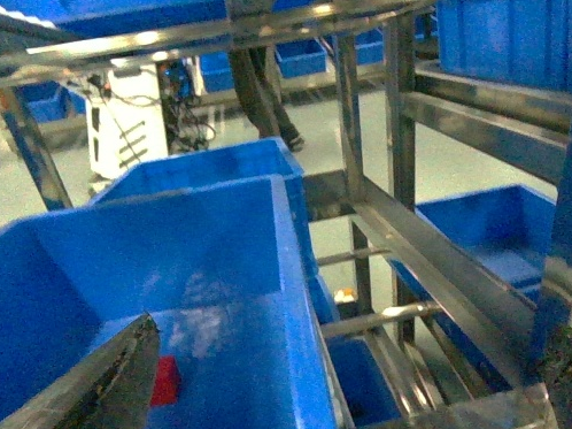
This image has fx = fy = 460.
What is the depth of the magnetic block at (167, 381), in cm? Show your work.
True size ≈ 5.1 cm
Endpoints: (163, 405), (173, 355)
Size in pixels = √((173 - 163)² + (405 - 355)²) = 51 px
Distance = focal length × true size / size in pixels = 460 × 5.1 / 51 = 46.0 cm
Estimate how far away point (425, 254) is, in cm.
73.8
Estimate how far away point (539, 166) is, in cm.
51.8
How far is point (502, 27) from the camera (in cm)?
78.2
